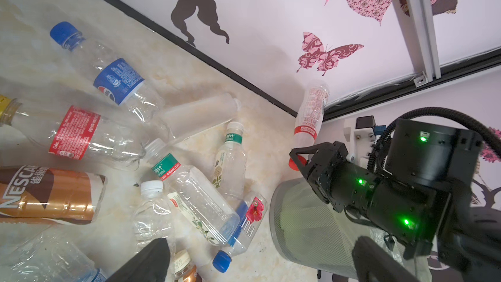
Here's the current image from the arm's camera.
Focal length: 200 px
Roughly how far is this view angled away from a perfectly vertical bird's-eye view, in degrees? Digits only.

47

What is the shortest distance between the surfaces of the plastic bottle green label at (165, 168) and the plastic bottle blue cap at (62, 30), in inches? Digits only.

7.6

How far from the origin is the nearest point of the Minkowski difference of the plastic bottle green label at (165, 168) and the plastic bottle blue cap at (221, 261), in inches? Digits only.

6.5

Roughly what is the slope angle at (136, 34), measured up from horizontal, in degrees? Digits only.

0

